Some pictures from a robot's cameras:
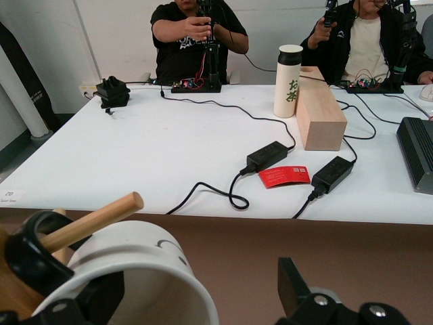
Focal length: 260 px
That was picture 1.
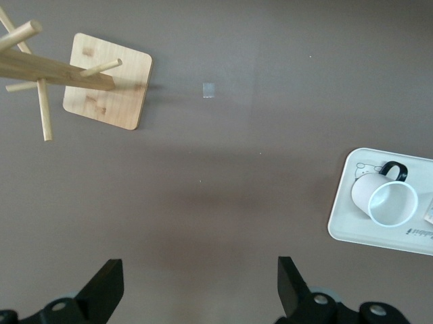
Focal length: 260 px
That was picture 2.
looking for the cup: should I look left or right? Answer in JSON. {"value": "right"}
